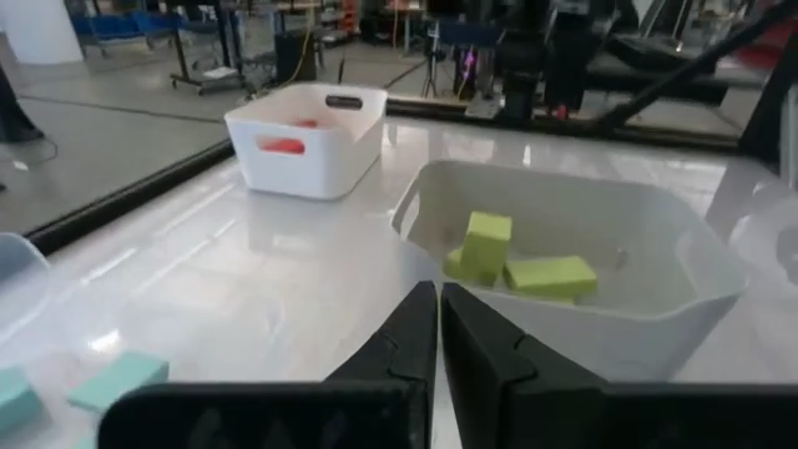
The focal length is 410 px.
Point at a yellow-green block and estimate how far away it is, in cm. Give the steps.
Pixel: (486, 245)
Edges: (481, 272), (493, 214)
Apparent size = sqrt((493 - 481)^2 + (272 - 214)^2) = 59 px
Actual size: about 4.4 cm
Depth = focal length * actual size / apparent size = 410 * 4.4 / 59 = 30.6 cm
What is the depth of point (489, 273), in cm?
29.3
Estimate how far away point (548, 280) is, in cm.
29.0
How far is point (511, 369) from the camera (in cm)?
6.1
